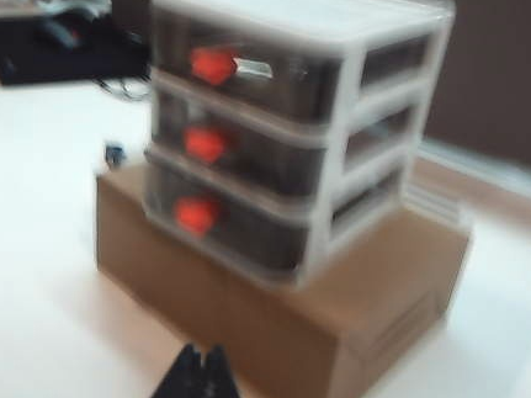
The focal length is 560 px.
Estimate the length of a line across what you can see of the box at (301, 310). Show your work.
Physical span ≈ 23.2 cm
Opposite edges: (120, 282), (424, 330)
Span in the image = √((424 − 120)² + (330 − 282)²) = 308 px
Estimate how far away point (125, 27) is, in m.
1.086
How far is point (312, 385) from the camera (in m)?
0.320
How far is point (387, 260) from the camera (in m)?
0.370
